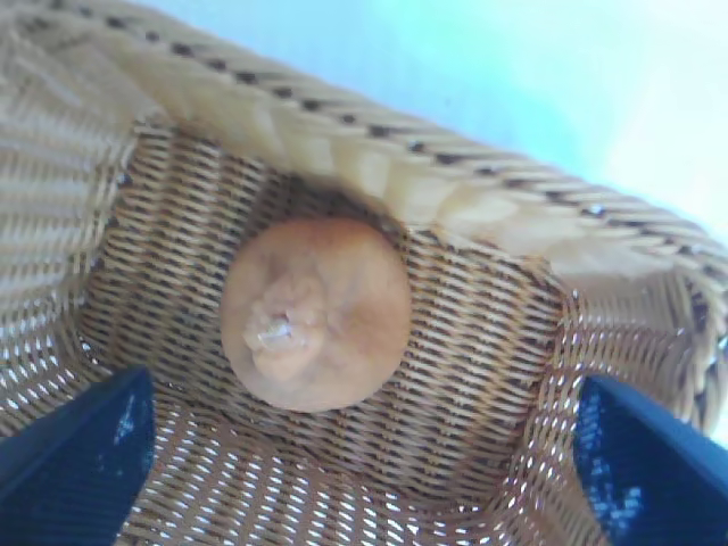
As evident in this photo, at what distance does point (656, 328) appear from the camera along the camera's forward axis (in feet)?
0.697

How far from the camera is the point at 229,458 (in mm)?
268

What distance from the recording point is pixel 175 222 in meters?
0.277

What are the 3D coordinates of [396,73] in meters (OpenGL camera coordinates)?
(0.013, 0.088, -0.274)

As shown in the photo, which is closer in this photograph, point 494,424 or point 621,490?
point 621,490

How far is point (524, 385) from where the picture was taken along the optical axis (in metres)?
0.277

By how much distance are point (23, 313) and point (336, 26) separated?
0.631ft

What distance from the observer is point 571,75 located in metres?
0.272

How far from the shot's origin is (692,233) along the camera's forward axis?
18.7cm

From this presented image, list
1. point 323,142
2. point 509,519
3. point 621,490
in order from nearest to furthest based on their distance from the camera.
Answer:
point 621,490 → point 323,142 → point 509,519

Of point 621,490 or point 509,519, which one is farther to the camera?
point 509,519

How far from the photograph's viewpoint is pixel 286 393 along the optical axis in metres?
0.223

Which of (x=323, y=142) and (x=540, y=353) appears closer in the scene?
(x=323, y=142)

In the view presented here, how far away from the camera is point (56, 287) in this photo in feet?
0.895

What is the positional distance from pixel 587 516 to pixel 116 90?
0.817 feet

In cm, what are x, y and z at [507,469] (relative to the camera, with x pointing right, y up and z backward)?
(6.7, -9.9, -27.9)

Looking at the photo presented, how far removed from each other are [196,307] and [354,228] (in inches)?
3.48

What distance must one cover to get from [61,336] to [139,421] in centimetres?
19.6

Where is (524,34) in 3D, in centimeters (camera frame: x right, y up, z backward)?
(7.3, 10.5, -27.2)

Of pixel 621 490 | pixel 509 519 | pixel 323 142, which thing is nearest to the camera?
pixel 621 490

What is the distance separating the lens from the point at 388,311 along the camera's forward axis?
0.238 m

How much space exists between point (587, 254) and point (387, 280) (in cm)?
7.8

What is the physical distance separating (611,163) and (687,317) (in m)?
0.101
